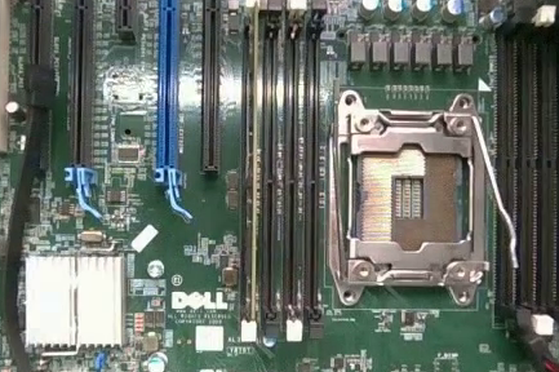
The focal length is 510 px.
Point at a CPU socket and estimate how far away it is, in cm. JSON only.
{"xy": [408, 217], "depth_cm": 24.4}
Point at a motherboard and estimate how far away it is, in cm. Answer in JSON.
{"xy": [310, 175], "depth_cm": 24.3}
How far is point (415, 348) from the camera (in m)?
0.246
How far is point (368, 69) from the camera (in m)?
0.247
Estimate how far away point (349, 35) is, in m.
0.246
